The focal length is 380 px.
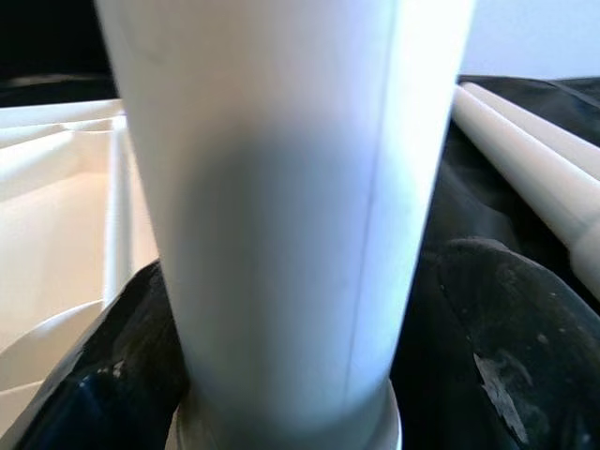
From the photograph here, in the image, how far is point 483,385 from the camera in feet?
0.23

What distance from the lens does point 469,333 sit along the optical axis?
0.08 meters

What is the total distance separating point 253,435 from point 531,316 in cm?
5.2

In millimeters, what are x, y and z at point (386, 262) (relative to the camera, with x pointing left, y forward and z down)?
(-12, 53, 6)

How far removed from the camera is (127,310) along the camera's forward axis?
6.5cm

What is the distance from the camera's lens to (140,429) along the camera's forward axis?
62mm

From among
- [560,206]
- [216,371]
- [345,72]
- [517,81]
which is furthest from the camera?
[517,81]

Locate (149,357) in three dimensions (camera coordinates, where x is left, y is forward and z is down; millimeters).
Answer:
(25, 61, 22)

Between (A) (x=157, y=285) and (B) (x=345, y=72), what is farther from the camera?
(A) (x=157, y=285)

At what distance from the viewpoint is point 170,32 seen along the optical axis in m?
0.04

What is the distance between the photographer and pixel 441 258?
88 mm

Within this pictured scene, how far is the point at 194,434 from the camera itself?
0.07m

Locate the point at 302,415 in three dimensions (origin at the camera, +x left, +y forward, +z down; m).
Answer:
(0.000, 0.059, 0.031)

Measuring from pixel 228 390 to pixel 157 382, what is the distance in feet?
0.04

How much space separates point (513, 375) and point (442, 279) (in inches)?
0.99

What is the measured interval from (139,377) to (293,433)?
0.03 meters

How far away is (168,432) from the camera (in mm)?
67

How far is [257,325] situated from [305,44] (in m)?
0.04

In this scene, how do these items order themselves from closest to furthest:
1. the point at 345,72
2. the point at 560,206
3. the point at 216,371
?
the point at 345,72
the point at 216,371
the point at 560,206

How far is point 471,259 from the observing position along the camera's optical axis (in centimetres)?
8.0

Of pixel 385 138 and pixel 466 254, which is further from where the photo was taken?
pixel 466 254

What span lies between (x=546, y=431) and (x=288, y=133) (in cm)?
6.3

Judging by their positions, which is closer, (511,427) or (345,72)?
(345,72)
